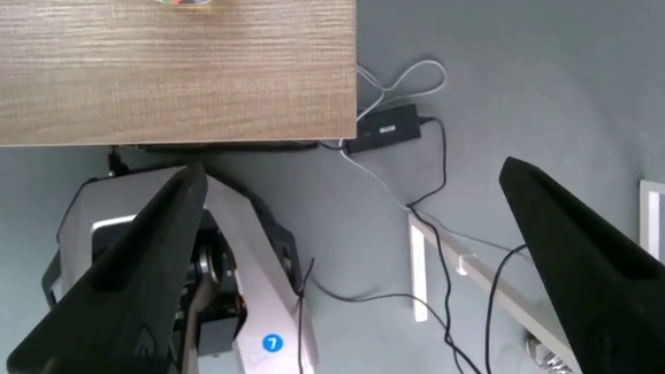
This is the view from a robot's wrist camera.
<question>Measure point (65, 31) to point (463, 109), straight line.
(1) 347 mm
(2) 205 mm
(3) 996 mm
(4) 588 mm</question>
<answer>3</answer>
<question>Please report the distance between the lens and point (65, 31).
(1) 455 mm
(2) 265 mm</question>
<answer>2</answer>
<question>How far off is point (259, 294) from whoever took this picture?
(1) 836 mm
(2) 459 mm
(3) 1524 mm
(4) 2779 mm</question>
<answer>1</answer>
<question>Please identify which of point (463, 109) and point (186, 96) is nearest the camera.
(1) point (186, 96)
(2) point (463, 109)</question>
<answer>1</answer>
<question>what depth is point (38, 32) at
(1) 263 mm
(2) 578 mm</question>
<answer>1</answer>
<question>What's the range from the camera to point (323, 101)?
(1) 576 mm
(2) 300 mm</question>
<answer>2</answer>
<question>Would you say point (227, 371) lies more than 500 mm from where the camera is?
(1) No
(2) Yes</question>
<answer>2</answer>
